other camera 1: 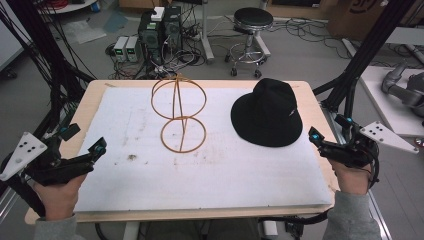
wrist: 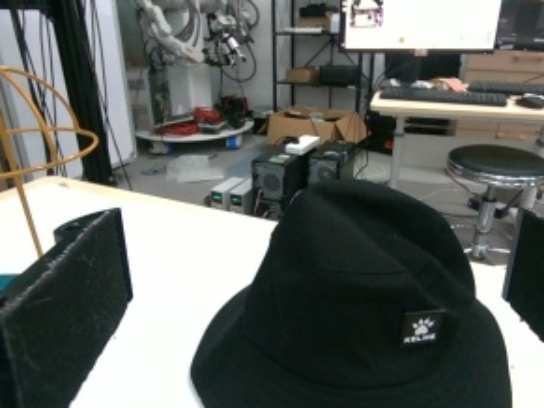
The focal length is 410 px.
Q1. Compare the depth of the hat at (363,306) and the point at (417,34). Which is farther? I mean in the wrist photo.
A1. the point at (417,34)

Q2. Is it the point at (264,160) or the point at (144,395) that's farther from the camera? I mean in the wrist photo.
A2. the point at (264,160)

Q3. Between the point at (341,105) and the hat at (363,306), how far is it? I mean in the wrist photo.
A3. around 3.27 m

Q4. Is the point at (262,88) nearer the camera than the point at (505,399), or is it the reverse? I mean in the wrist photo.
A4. the point at (505,399)

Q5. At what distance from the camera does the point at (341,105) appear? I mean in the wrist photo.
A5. around 3.38 m

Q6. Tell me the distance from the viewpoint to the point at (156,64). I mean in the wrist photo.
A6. around 3.25 m

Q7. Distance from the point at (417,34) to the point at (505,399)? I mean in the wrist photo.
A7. around 1.62 m

